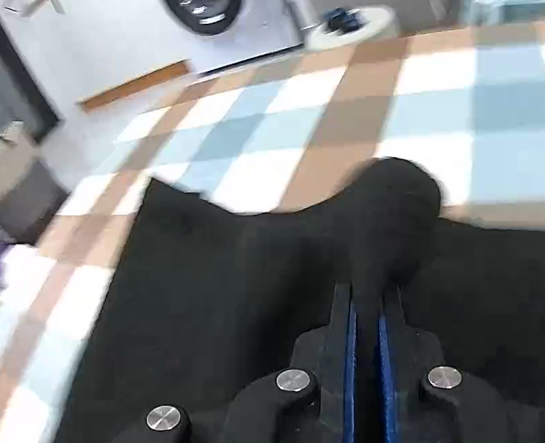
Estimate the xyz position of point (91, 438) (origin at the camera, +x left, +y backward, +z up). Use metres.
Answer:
(0.110, -0.198, -0.122)

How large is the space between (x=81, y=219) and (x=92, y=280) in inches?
4.94

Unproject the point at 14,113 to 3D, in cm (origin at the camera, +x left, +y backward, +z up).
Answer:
(210.8, -275.5, 78.7)

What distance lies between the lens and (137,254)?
0.856ft

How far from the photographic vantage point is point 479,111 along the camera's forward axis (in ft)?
0.933

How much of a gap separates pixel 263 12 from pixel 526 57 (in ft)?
5.855

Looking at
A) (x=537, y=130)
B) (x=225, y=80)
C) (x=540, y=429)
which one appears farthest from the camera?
(x=225, y=80)

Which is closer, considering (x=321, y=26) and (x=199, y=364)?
(x=199, y=364)

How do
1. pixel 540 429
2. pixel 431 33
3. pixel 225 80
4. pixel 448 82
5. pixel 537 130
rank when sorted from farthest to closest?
pixel 225 80 > pixel 431 33 > pixel 448 82 > pixel 537 130 > pixel 540 429

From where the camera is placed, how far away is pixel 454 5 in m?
1.211

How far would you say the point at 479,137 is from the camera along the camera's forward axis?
0.868 feet

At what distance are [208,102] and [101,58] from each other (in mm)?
2625

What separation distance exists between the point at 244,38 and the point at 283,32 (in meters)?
0.230

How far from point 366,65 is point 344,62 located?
3.5cm

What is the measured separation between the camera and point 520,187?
8.59 inches

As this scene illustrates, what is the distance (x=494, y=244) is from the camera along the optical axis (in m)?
0.179

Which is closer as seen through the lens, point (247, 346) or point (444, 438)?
point (444, 438)

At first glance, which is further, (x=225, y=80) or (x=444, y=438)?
(x=225, y=80)

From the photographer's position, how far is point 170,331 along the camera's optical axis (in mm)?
217

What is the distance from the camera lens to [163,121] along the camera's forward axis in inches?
21.35

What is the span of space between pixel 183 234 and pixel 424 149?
0.580 ft

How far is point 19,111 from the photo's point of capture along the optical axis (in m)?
2.795

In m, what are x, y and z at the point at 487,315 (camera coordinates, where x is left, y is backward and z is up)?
(-0.089, -0.154, -0.041)
